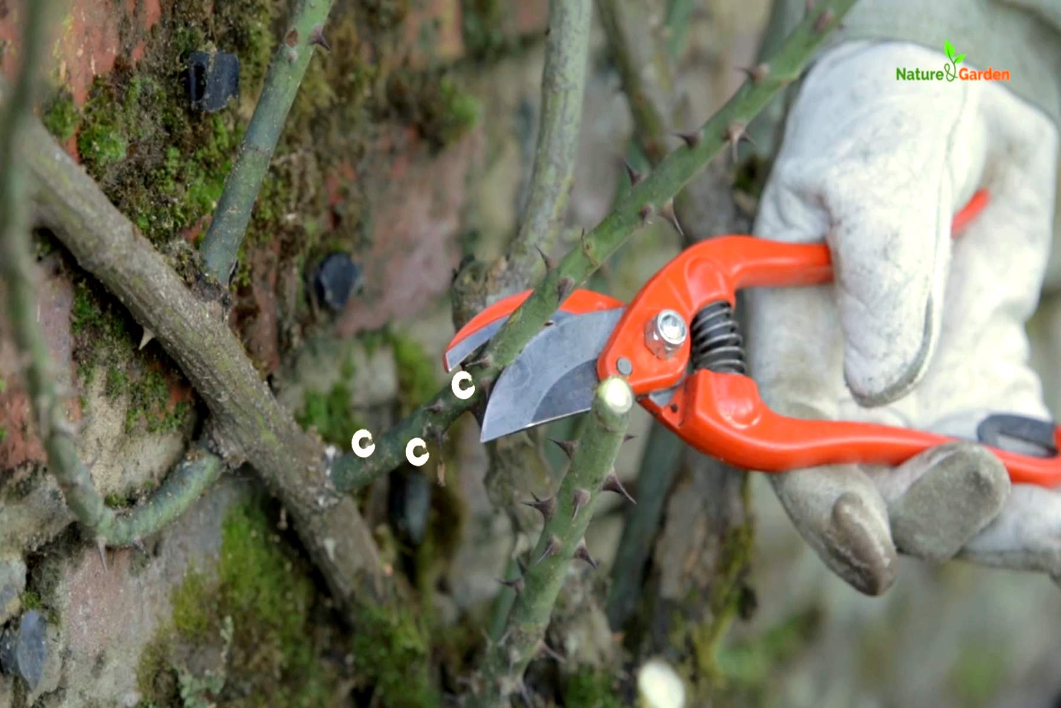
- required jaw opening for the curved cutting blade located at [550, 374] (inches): 0.9
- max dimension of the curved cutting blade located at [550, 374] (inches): 2.0
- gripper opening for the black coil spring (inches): 0.5
